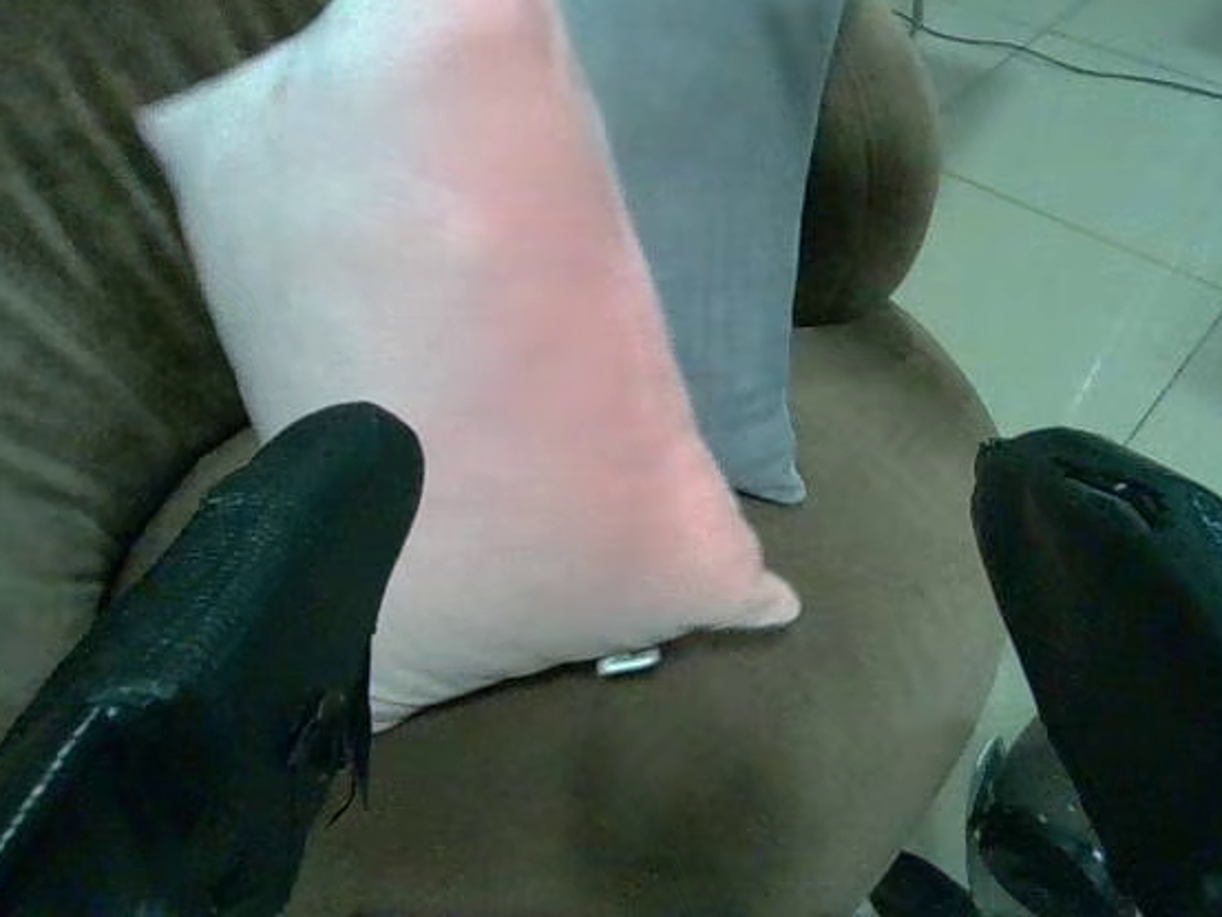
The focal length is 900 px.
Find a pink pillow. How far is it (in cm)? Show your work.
Pixel: (407, 222)
Edges: (324, 12), (584, 660)
Span in pixels = √((584 − 324)² + (660 − 12)²) = 698 px
Actual span ≈ 37.1 cm
Distance from the camera = focal length × actual span ÷ span in pixels = 900 × 37.1 ÷ 698 = 47.8 cm
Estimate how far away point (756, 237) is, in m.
0.560
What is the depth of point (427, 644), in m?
0.473
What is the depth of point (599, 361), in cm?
46.0
